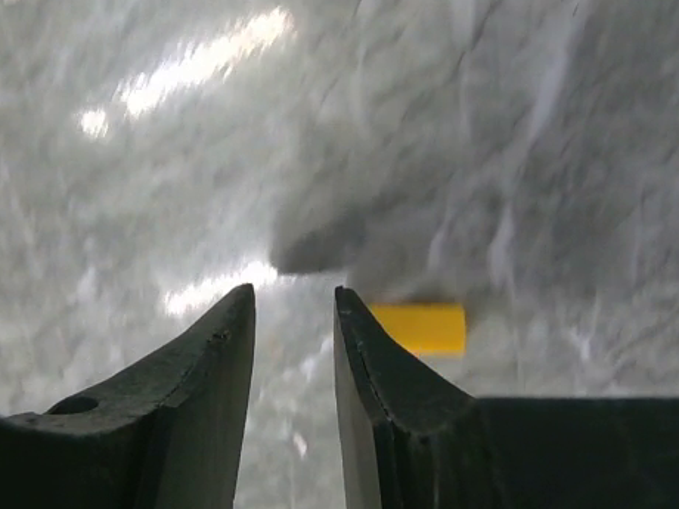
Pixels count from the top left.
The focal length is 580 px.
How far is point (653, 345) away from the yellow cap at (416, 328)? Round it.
approximately 2 inches
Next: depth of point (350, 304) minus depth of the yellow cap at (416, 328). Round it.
approximately -1 inch
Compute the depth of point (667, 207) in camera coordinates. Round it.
approximately 5 inches
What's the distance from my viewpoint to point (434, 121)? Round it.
approximately 5 inches
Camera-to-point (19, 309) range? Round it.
approximately 7 inches
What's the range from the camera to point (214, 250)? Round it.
approximately 6 inches
